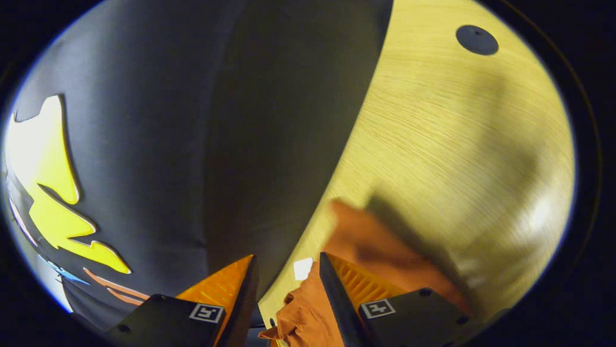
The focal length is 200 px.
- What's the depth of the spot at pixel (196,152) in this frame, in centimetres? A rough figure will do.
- Approx. 17 cm
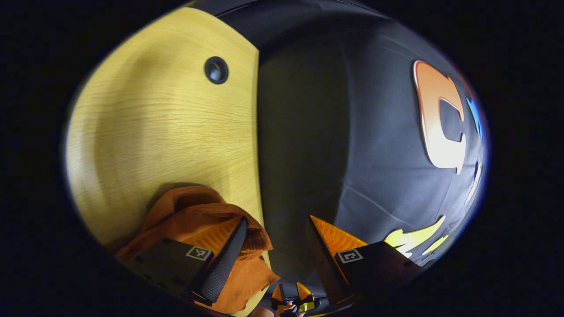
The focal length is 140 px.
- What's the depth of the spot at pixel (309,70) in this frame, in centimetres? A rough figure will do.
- Approx. 18 cm
